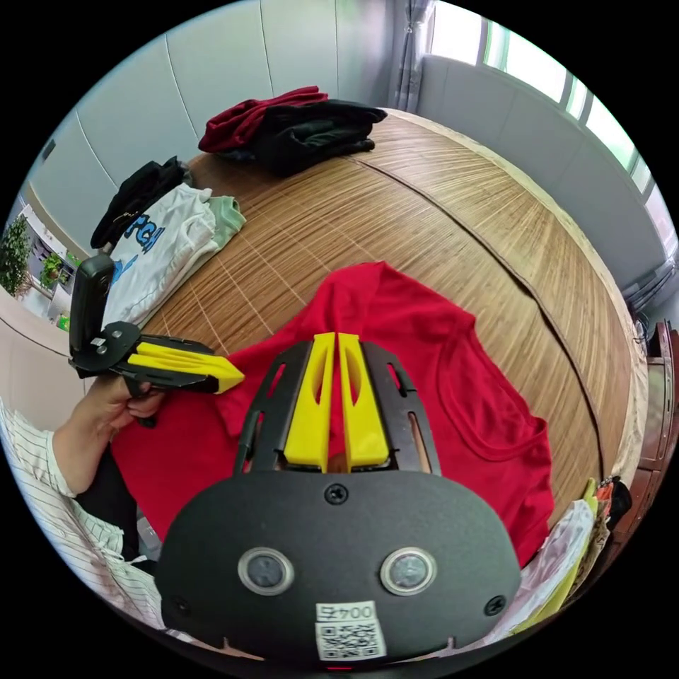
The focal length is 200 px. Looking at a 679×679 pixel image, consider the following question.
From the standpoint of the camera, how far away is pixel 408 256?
266 millimetres

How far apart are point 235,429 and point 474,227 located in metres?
0.502

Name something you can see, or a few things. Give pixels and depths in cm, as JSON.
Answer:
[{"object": "red t-shirt", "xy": [453, 396], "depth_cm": 20.9}, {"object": "bamboo mat", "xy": [424, 205], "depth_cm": 30.2}]

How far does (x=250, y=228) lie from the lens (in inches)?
11.28

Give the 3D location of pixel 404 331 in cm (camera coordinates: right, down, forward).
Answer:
(7.5, -1.6, 22.9)

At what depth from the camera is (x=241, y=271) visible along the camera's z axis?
0.260 metres

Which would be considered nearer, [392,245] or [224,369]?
[224,369]

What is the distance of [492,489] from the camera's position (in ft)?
0.571

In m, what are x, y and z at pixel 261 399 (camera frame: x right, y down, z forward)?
(-0.034, 0.023, 0.078)

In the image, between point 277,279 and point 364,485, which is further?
point 277,279

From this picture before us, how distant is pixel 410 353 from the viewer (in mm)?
223

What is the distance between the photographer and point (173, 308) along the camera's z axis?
0.804 ft

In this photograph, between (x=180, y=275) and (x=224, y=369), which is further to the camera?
(x=180, y=275)

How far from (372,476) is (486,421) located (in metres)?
0.234

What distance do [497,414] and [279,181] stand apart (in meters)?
0.567

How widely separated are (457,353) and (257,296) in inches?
10.70

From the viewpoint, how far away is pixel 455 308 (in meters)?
0.223

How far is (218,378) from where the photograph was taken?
176 mm
